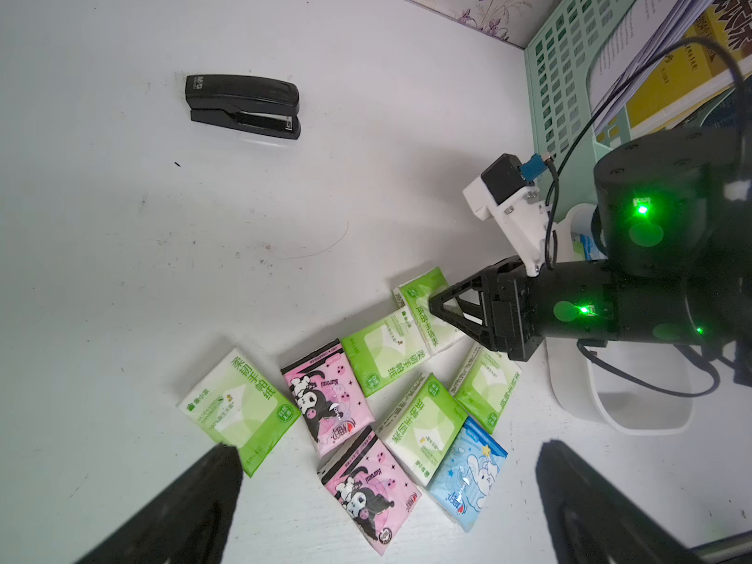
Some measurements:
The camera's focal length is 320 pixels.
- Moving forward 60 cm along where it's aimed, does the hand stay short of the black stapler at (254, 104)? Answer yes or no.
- no
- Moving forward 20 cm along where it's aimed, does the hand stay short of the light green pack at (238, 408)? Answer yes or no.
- no
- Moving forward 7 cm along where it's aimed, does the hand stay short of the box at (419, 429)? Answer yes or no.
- yes
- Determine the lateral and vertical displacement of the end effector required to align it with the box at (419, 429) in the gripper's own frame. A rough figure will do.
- 0.03 m to the right, then 0.15 m down
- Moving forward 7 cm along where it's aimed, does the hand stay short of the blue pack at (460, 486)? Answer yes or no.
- yes
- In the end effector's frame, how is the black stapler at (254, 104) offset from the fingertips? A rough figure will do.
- 0.13 m to the left, then 0.09 m up, then 0.28 m forward
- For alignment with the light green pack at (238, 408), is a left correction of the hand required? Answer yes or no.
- yes
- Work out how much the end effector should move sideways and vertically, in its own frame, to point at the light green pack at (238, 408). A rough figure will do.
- 0.11 m to the left, then 0.10 m down
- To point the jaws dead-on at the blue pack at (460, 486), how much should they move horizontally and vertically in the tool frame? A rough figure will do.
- 0.06 m to the right, then 0.19 m down
